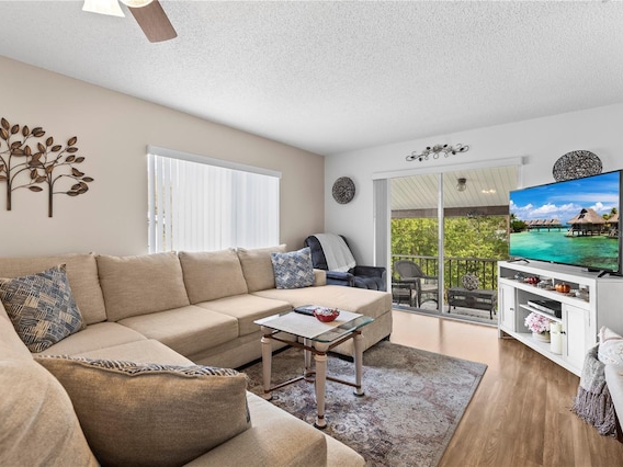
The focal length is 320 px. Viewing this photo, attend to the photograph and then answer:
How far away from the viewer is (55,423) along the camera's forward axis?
1.68 feet

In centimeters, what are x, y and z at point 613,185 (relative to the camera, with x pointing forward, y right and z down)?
(257, 238, -38)

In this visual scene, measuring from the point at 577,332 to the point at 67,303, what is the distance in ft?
12.4

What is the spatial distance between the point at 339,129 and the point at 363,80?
1.35 metres

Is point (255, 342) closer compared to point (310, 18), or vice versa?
point (310, 18)

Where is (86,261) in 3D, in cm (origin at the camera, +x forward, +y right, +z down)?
(243, -176, 22)

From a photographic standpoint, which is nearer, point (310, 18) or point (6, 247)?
point (310, 18)

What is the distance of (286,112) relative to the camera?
3.42 metres

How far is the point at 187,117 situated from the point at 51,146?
4.37ft

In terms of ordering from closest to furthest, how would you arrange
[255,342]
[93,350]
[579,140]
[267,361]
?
1. [93,350]
2. [267,361]
3. [255,342]
4. [579,140]

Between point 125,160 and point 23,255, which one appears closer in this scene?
point 23,255

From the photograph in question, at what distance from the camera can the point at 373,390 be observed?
7.84 ft

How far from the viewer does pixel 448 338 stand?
357 cm

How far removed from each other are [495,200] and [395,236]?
141cm

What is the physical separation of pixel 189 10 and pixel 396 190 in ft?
12.2

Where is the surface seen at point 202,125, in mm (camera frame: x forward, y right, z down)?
(3608, -1254, -1238)

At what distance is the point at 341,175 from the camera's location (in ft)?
17.5

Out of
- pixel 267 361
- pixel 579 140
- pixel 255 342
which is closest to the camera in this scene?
pixel 267 361

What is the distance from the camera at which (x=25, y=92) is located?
2368mm

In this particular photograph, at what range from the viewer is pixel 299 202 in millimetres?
5028

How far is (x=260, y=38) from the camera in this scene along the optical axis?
82.4 inches

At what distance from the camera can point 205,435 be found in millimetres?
751

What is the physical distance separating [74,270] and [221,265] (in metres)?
1.28
